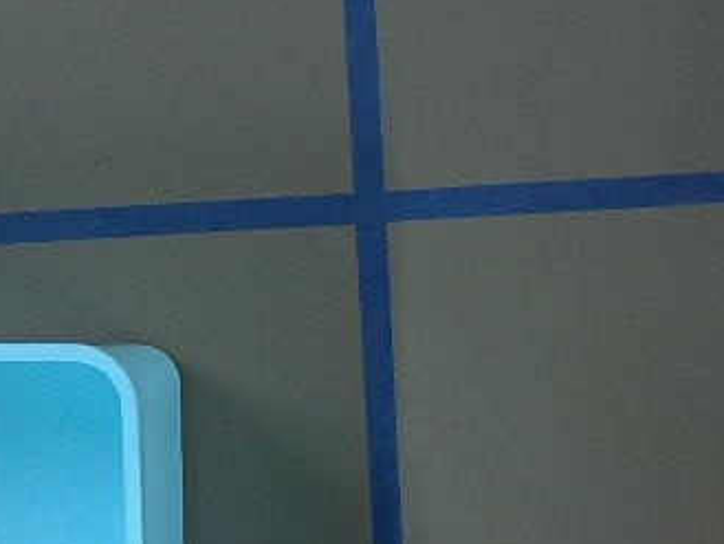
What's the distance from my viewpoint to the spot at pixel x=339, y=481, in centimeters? 34.0 cm from the camera.
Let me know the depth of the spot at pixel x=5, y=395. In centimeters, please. 33.5 cm, roughly.
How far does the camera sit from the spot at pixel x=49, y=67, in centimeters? It's about 33.7 cm away.
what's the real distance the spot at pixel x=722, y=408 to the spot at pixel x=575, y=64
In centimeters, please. roughly 12.2 cm
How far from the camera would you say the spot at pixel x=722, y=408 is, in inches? Somewhere near 13.3 in.
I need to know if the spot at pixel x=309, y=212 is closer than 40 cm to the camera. yes
